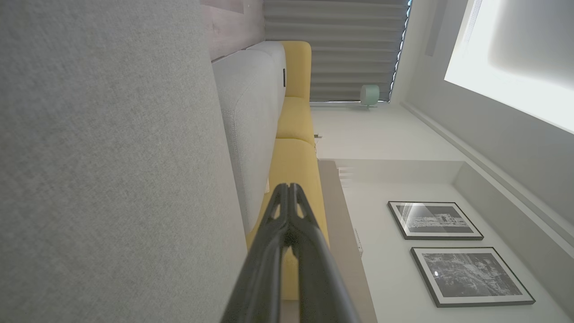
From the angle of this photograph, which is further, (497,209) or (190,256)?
(497,209)

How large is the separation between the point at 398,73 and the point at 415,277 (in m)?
3.24

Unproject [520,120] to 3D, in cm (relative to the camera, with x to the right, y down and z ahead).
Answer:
(201.3, -43.0, 177.6)

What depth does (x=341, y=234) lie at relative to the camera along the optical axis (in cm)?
134.0

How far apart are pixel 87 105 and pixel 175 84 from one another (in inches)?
4.19

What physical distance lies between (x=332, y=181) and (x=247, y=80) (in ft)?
4.03

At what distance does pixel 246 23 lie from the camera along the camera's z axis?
2.10 meters

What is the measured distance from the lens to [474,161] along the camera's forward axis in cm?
208.4

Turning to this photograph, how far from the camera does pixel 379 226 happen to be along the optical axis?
1763 mm

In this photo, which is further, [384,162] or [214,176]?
[384,162]

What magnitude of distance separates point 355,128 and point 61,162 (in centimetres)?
293.9

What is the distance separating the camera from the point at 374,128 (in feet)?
9.25

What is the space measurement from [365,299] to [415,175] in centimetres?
163.4

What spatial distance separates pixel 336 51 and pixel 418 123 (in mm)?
1647

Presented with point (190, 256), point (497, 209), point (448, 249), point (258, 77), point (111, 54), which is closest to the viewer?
point (111, 54)

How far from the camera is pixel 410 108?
339.5cm

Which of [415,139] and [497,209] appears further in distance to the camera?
[415,139]

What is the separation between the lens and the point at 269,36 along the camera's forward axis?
3316 mm

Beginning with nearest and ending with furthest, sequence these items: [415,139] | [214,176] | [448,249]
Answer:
[214,176] < [448,249] < [415,139]

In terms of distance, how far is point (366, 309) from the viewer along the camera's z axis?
0.95m

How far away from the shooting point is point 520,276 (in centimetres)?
135.3

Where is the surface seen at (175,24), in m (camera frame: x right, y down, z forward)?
(-0.115, -0.152, 0.222)

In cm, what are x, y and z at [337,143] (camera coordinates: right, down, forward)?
(56.8, -30.7, 243.1)
